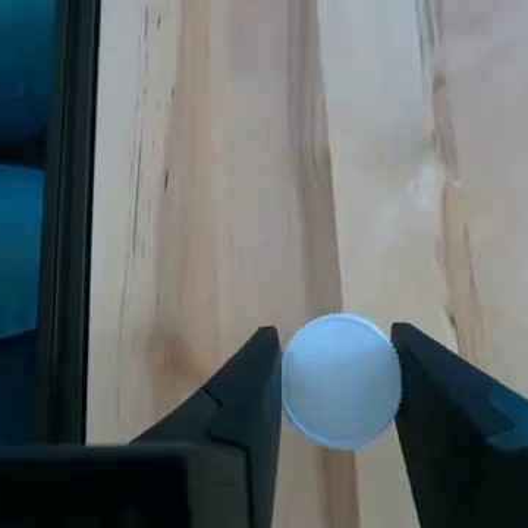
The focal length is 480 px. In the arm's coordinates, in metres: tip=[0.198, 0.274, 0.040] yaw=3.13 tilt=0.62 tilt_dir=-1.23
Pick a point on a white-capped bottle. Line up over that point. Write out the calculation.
White-capped bottle: at (342, 380)
Going straight down, the gripper lands at: (337, 346)
Gap right in the picture ~ 0.003 m
Gap up in the picture ~ -0.008 m
Picture right, in the arm's axes = (cos(yaw), sin(yaw)) = (cos(3.13), sin(3.13)) = (-1.000, 0.012)
Picture up, in the arm's axes = (-sin(yaw), cos(yaw)) = (-0.012, -1.000)
Move = gap right * picture right + gap up * picture up = 0.003 * (-1.000, 0.012) + (-0.008) * (-0.012, -1.000) = (-0.003, 0.008) m
Target = tip + move = (0.198, 0.274) + (-0.003, 0.008) = (0.195, 0.282) m
Length of the move = sqrt((-0.003)**2 + 0.008**2) = 0.009 m
Already lined up (within 0.02 m)? 0.009 < 0.02, so yes
